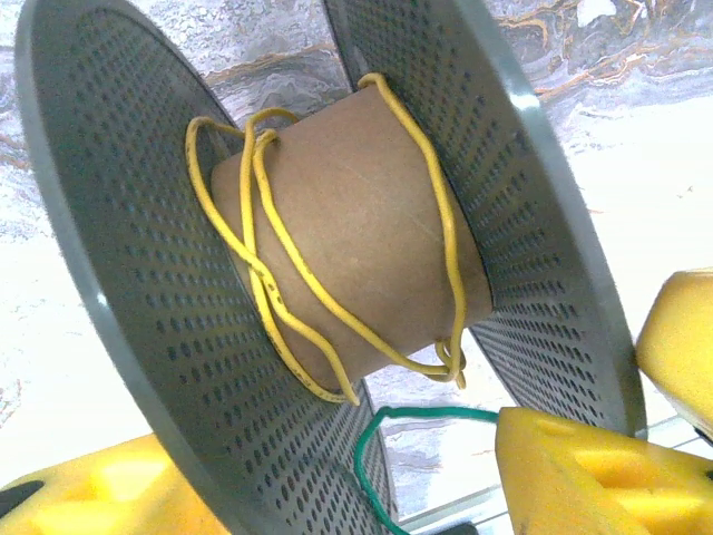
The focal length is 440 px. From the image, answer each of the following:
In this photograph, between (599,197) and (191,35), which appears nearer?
(191,35)

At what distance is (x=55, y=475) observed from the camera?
66 millimetres

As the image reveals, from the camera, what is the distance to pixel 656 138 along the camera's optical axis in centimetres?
25.9

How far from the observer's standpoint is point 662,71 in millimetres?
247

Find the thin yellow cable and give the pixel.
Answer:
[448, 223]

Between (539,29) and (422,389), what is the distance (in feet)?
0.75

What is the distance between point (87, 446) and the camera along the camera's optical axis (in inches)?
11.31

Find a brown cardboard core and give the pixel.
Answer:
[354, 212]

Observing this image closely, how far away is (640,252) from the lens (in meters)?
0.28

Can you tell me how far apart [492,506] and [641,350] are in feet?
1.09

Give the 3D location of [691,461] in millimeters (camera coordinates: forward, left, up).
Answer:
(66, -50, -30)

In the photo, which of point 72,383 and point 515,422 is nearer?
point 515,422

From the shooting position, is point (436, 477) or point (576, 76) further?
point (436, 477)

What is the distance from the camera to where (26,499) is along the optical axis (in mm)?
61

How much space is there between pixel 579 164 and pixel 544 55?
0.07m

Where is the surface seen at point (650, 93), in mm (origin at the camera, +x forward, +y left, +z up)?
(250, -167, 101)

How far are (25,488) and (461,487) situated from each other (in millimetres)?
324

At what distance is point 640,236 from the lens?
0.912ft

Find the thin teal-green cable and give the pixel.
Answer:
(361, 451)

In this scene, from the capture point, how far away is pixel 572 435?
7.5cm
